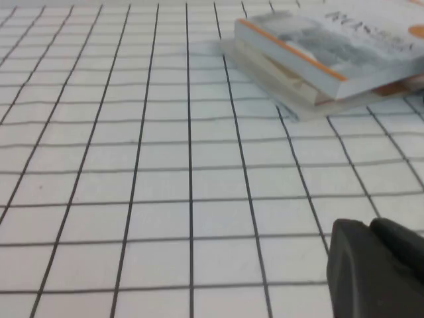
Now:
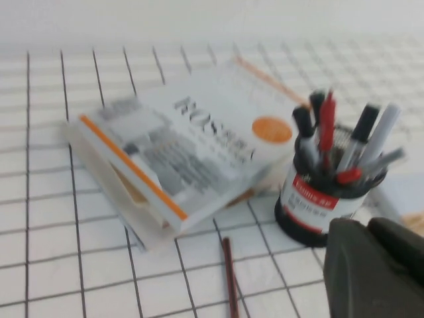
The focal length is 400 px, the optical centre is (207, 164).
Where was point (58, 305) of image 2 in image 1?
[218, 147]
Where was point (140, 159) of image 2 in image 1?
[294, 44]
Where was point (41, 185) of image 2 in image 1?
[199, 76]
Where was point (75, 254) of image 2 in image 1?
[232, 117]
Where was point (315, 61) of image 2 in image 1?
out of view
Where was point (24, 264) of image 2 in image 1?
[187, 120]
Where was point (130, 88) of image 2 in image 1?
hidden
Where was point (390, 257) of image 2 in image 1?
on the gripper
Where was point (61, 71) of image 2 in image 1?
[214, 12]
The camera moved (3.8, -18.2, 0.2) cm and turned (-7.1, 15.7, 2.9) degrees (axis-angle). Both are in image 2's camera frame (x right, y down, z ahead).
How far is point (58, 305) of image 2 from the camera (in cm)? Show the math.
In image 1: (218, 147)
Lens distortion: small
With the camera's turn undone = (218, 147) rotated by (7.1, -15.7, -2.9) degrees = (103, 98)
Shift in y = 98 - 305 = -207 px
Pixels from centre = 98 - 164 = -66 px
Depth = (focal length * move down - pixels from centre * move ahead) / shift = (400 * (-18.2) - (-66) * 0.2) / (-207) = (-7280 - (-13.2)) / (-207) = -7266.8 / (-207) = 35.1 cm
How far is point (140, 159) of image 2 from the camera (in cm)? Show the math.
In image 1: (294, 44)
Lens distortion: small
With the camera's turn undone = (294, 44) rotated by (7.1, -15.7, -2.9) degrees = (177, -11)
Shift in y = -11 - 159 = -170 px
Pixels from centre = -11 - 164 = -175 px
Depth = (focal length * move down - pixels from centre * move ahead) / shift = (400 * (-18.2) - (-175) * 0.2) / (-170) = (-7280 - (-35)) / (-170) = -7245 / (-170) = 42.6 cm
